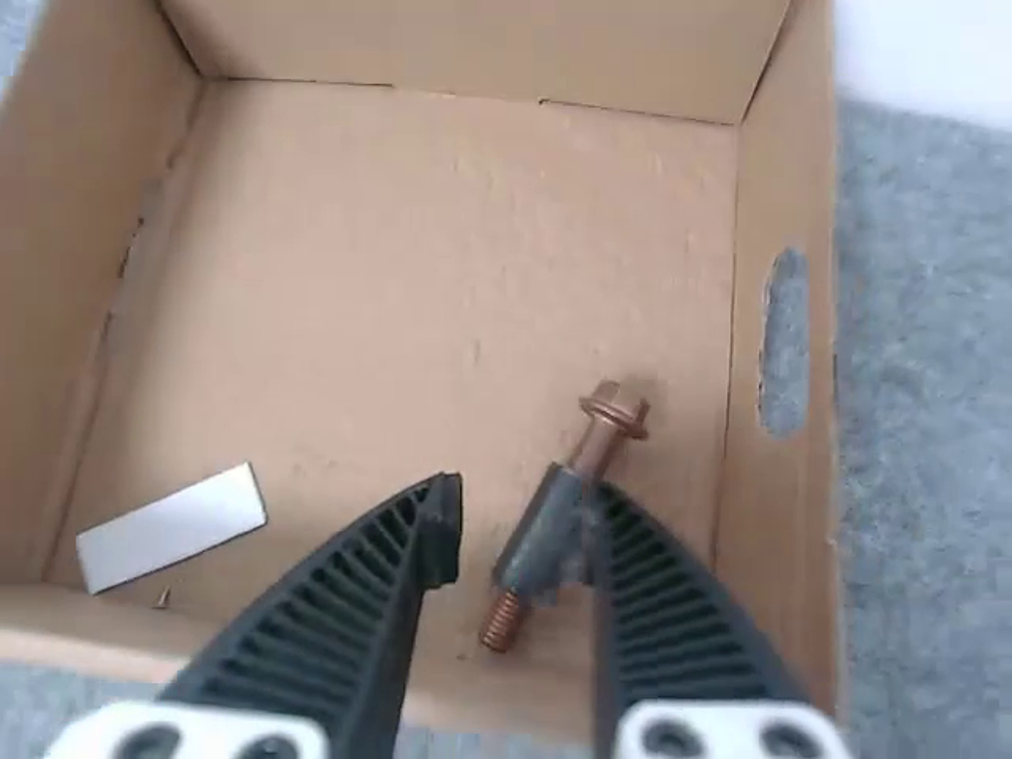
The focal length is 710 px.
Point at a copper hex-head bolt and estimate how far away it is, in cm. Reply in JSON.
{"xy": [532, 557], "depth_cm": 17.7}
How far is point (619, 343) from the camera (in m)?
0.212
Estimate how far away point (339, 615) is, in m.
0.096
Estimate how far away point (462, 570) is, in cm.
19.4
